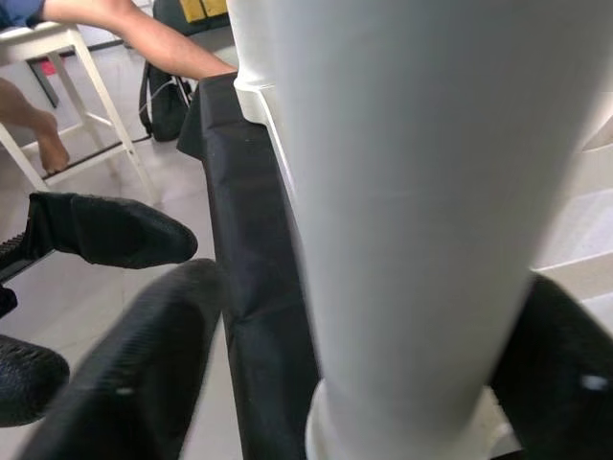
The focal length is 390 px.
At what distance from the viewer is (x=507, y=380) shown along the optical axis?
6.9cm

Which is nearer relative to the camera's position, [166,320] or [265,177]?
[166,320]

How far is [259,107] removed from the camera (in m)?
0.335

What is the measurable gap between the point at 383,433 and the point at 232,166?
250mm

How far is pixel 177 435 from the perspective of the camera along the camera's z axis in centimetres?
6.5

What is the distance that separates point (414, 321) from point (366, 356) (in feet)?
0.035

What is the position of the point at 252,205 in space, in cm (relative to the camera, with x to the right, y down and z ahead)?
(-3.6, -1.3, 25.6)

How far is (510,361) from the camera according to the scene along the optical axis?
2.68 inches

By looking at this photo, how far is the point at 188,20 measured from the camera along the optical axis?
0.942m

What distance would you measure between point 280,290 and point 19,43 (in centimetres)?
101.2

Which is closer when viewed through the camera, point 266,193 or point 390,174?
point 390,174

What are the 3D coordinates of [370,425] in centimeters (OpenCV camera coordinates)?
(1.2, 3.7, 7.1)

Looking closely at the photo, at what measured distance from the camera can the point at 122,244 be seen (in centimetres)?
16.1

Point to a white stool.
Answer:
[57, 67]

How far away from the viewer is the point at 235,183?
0.279 metres

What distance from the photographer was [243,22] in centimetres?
30.6

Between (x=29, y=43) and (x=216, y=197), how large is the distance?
909 millimetres
